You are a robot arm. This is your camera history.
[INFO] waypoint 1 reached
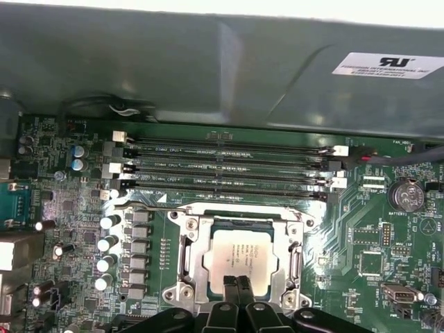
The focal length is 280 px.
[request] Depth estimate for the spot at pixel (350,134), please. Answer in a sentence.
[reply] Measured from the camera, the spot at pixel (350,134) is 19.0 cm away.
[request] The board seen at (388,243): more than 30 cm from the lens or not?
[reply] No.
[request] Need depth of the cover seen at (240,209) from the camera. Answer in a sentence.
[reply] The cover seen at (240,209) appears at a camera distance of 18.9 cm.
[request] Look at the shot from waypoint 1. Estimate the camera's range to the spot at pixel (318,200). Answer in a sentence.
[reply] From where the picture was taken, the spot at pixel (318,200) is about 19.0 cm away.
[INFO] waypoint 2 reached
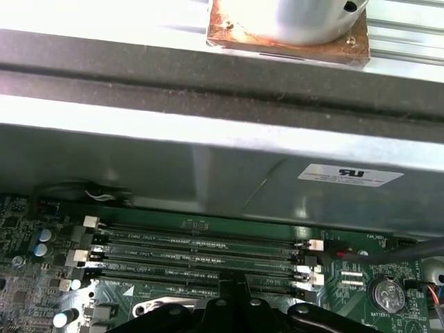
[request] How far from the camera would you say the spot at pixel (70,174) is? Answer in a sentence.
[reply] The distance between the lens and the spot at pixel (70,174) is 13.6 cm.
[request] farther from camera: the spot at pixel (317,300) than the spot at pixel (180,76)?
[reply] Yes.
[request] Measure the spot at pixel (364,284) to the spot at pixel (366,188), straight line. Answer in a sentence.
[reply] The Euclidean distance from the spot at pixel (364,284) to the spot at pixel (366,188) measures 11.5 cm.
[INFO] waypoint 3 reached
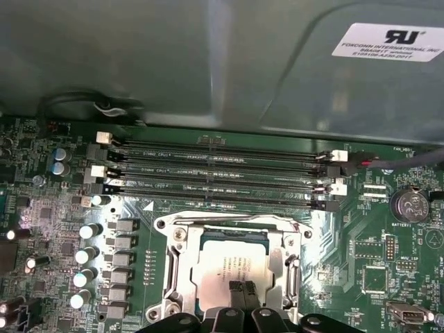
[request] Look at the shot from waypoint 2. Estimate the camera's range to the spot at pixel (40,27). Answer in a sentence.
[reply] Looking through the camera, the spot at pixel (40,27) is about 25.1 cm away.
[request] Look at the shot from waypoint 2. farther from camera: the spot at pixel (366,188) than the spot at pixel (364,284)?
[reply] No.
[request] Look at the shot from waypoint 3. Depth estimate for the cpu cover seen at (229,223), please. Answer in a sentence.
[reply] By my estimate, the cpu cover seen at (229,223) is 17.4 cm from the camera.
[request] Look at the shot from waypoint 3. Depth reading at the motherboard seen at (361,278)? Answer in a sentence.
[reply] Seen from the camera, the motherboard seen at (361,278) lies at a depth of 17.4 cm.
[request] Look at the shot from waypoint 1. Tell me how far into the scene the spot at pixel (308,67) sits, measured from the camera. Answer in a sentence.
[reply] Along the camera's viewing axis, the spot at pixel (308,67) is 9.0 cm out.
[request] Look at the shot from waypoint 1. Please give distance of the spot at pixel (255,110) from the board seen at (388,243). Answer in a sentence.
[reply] The straight-line distance between the spot at pixel (255,110) and the board seen at (388,243) is 13.5 cm.
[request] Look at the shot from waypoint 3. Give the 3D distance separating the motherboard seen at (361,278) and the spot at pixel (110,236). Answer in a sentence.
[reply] The 3D distance between the motherboard seen at (361,278) and the spot at pixel (110,236) comes to 16.2 cm.
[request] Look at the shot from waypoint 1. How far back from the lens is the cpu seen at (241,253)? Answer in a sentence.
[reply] The scene depth at the cpu seen at (241,253) is 18.1 cm.
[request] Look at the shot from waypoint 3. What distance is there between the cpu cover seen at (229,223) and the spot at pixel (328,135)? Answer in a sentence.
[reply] The cpu cover seen at (229,223) and the spot at pixel (328,135) sit about 8.7 cm from each other.
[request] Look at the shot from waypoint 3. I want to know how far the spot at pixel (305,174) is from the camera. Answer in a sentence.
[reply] The image puts the spot at pixel (305,174) at a depth of 17.8 cm.
